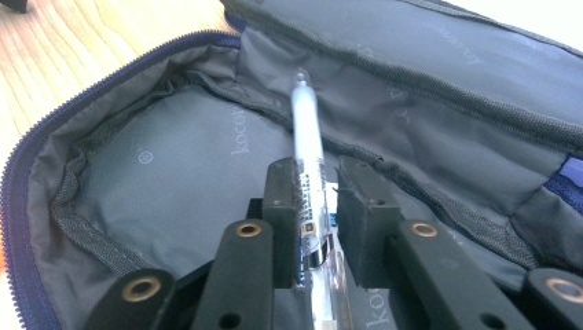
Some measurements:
Estimate the real-world distance between the surface at (x=73, y=259) and the surface at (x=486, y=237). Answer in cm. Use a full sentence.

The estimated distance from the surface at (x=486, y=237) to the surface at (x=73, y=259) is 16.4 centimetres.

camera to the surface at (x=534, y=150) longer than camera to the surface at (x=96, y=72)? Yes or no?

no

How far from the surface at (x=534, y=150) is the surface at (x=96, y=124)? Answer in cm. Use a full sentence.

The segment joining the surface at (x=96, y=124) and the surface at (x=534, y=150) has a length of 18.3 centimetres.

From where the camera stands, is the surface at (x=96, y=124) or the surface at (x=299, y=150) closer? Use a full sentence.

The nearer to the camera, of the surface at (x=96, y=124) and the surface at (x=299, y=150), is the surface at (x=299, y=150).

How far does the surface at (x=486, y=237) lie from the point of view of this shot? Answer in cm. Use a full sentence.

From the viewpoint of this photo, the surface at (x=486, y=237) is 12.3 centimetres away.

So how far away from us is the surface at (x=73, y=259) in this picture? Answer in cm. Use a full sentence.

Along the camera's viewing axis, the surface at (x=73, y=259) is 11.3 centimetres out.

